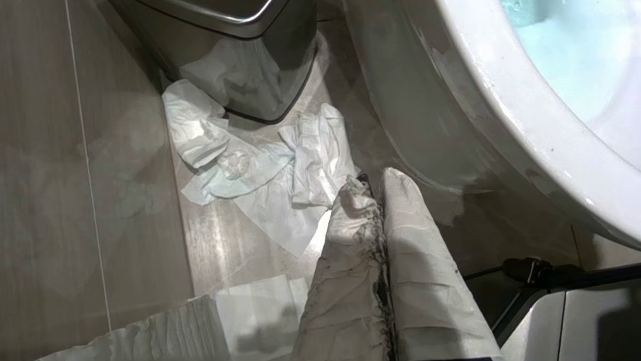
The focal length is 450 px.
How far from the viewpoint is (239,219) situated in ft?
2.29

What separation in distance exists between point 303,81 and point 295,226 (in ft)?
0.77

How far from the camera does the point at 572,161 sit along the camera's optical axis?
296mm

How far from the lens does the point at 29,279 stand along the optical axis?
319 mm

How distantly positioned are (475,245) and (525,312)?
27.1 cm

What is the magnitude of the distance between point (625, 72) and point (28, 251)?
0.58 metres

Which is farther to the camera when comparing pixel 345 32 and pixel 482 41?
pixel 345 32

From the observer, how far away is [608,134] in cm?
44.6

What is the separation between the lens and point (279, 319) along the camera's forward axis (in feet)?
2.21

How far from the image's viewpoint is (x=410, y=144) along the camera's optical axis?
695 millimetres

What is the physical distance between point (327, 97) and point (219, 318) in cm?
39.1

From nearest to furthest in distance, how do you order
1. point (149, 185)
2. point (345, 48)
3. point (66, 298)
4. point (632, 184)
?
point (632, 184), point (66, 298), point (149, 185), point (345, 48)

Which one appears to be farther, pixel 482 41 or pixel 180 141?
pixel 180 141

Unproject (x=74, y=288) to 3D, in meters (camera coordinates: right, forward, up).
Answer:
(-0.206, 0.372, -0.091)

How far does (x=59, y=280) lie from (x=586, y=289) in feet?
1.60

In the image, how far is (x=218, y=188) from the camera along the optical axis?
27.53 inches

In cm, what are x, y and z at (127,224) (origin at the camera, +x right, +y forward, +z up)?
(-21.6, 50.1, -4.9)

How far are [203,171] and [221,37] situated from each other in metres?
0.27

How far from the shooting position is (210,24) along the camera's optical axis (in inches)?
18.38

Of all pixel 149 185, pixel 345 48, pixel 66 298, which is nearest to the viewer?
pixel 66 298

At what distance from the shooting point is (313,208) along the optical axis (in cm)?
69.5

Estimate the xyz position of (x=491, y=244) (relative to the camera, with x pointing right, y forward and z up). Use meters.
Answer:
(0.275, 0.706, -0.103)

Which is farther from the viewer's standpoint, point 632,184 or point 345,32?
point 345,32
